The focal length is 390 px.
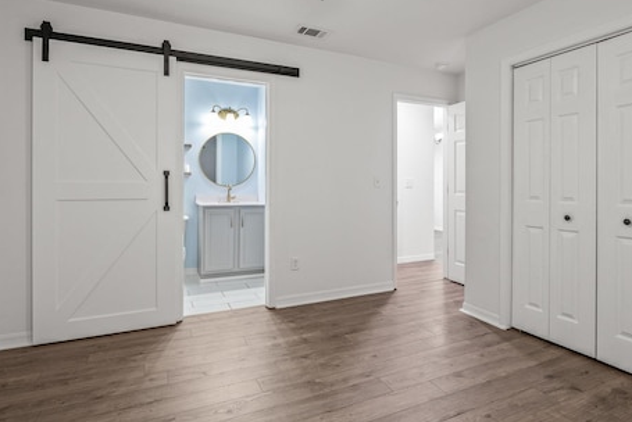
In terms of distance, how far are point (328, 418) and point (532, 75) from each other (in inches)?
109

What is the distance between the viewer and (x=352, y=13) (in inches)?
118

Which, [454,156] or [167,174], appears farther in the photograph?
[454,156]

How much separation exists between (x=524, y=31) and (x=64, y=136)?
3.65m

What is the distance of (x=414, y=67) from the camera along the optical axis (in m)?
4.34

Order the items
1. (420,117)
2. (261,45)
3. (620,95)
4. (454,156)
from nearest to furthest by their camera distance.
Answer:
(620,95), (261,45), (454,156), (420,117)

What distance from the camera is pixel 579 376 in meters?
2.38

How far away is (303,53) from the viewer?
12.5ft

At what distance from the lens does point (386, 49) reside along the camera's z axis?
3808 mm

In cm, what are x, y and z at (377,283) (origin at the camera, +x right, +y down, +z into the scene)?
(69, 80, 432)

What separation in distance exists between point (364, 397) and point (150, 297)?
2.05 meters

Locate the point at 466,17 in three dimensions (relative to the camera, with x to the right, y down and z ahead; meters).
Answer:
(1.24, -1.60, 3.02)

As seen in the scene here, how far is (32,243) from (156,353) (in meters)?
1.24

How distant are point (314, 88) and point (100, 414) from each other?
10.1 feet

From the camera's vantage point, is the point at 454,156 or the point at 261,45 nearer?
the point at 261,45

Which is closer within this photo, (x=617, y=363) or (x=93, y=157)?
(x=617, y=363)

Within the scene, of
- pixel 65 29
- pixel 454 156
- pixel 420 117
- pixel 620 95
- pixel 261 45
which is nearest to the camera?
pixel 620 95

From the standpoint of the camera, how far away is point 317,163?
397 cm

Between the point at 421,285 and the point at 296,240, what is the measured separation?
5.55 feet

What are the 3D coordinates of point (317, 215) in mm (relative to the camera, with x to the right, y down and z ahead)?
(29, 39, 4007)

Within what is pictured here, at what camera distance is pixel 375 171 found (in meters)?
4.24

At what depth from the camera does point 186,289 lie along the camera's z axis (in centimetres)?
466

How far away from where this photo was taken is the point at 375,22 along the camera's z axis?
318 cm
